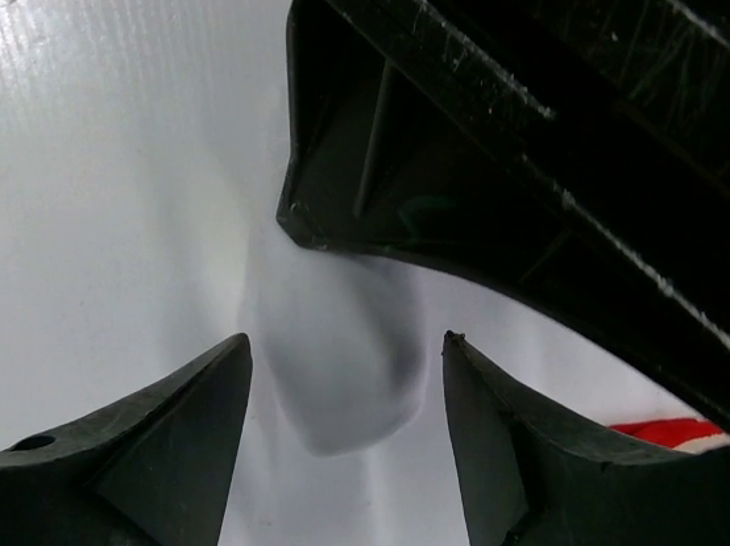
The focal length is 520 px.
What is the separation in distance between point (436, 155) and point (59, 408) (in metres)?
0.148

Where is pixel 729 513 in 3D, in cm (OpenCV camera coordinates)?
(2.5, 1.7, 3.6)

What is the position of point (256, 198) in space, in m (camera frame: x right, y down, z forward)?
(-0.036, -0.025, 0.173)

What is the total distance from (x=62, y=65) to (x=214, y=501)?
0.126 m

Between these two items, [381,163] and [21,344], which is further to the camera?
[21,344]

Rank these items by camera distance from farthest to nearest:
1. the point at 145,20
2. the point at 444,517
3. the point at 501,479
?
the point at 444,517
the point at 145,20
the point at 501,479

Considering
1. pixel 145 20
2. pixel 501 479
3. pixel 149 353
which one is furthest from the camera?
pixel 149 353

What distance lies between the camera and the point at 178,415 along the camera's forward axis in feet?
0.297

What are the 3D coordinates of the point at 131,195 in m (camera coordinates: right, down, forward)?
(-0.072, -0.024, 0.160)

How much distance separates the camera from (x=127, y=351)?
6.70 inches

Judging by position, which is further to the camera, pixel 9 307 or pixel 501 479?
pixel 9 307

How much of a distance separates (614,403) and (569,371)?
36mm

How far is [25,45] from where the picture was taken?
0.142 meters

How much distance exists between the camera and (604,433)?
78 mm

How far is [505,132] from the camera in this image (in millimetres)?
70

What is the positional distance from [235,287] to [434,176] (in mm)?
98

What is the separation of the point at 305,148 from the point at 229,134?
2.06 inches

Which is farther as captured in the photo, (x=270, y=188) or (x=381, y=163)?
(x=270, y=188)

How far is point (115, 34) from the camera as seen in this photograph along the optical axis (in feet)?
0.488

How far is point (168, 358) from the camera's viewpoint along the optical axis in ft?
0.574

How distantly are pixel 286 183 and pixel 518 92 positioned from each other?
8.1cm

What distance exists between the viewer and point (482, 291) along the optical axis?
21.1 cm

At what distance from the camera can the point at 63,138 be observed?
0.493 ft
